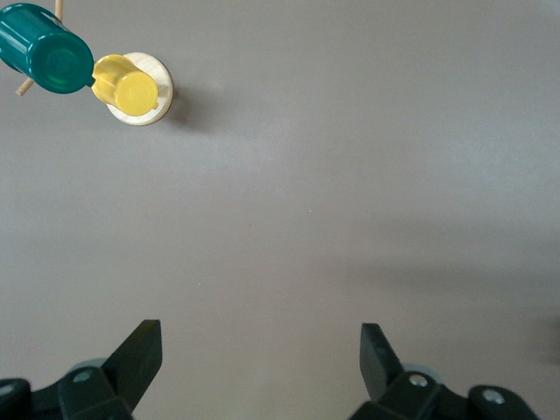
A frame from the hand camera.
Tell me the horizontal and vertical moves to align the end effector with the dark green cup at pixel column 44, row 49. Reply in plain English.

The end effector points straight at the dark green cup at pixel column 44, row 49 after shifting 26.7 centimetres left and 23.2 centimetres up.

How far away from the viewer does the dark green cup at pixel column 44, row 49 sit? Reply in plain English.

The z-distance from the camera to the dark green cup at pixel column 44, row 49 is 39.1 centimetres.

